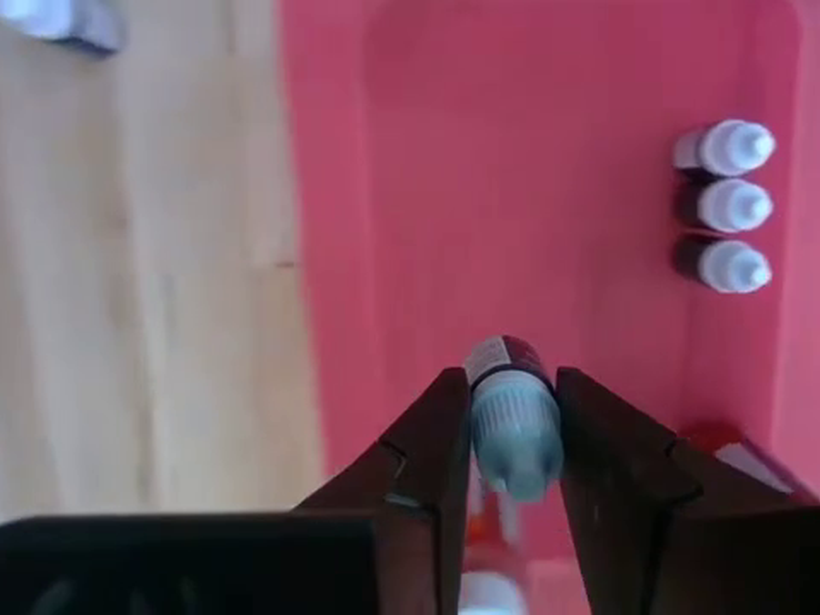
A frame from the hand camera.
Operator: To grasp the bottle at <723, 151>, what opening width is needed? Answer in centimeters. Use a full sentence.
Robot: For the bottle at <723, 151>, the width is 1.7 cm.
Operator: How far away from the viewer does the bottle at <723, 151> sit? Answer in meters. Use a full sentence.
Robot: The z-distance from the camera to the bottle at <723, 151> is 0.176 m.
